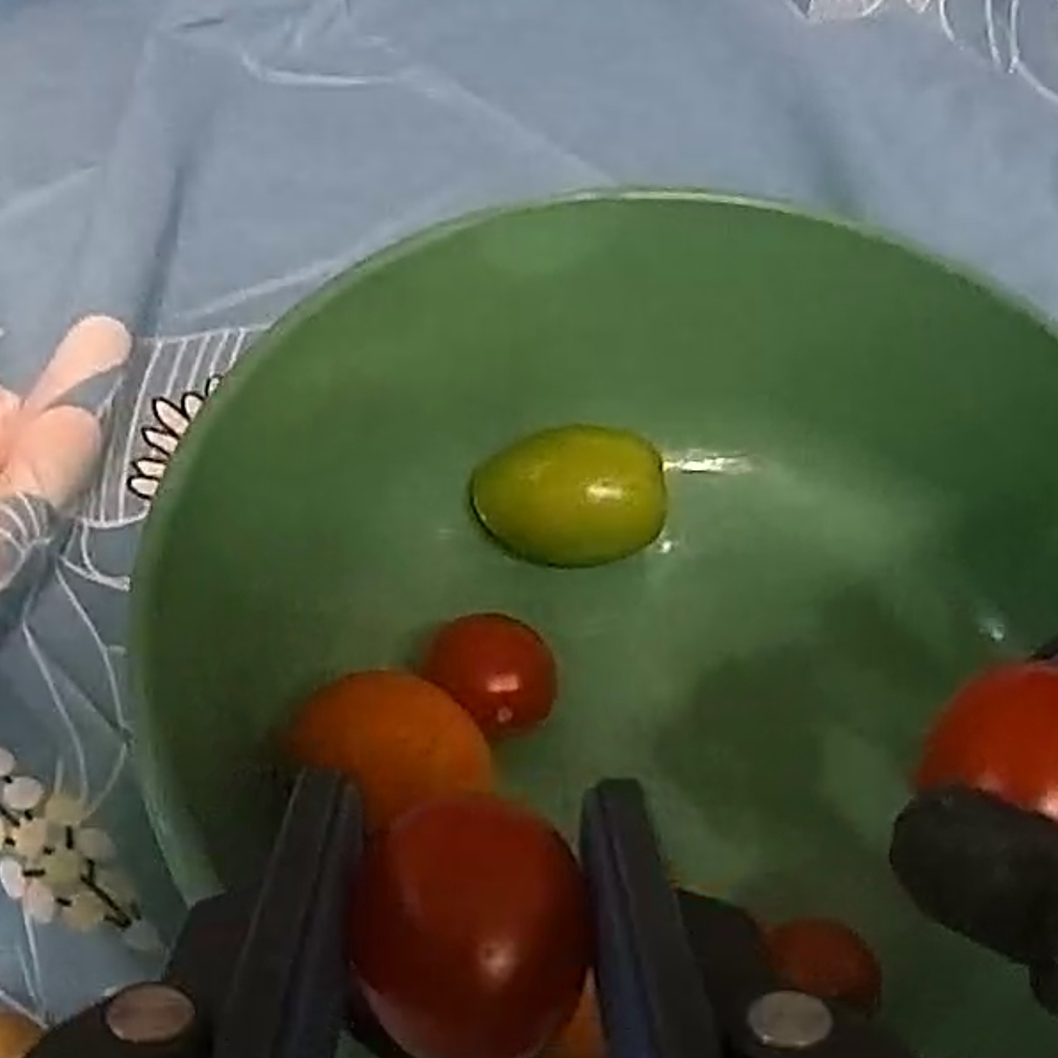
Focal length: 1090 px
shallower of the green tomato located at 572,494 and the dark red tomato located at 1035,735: dark red tomato
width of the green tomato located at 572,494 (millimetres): 45
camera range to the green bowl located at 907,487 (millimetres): 253
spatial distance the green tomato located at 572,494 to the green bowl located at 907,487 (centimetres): 8
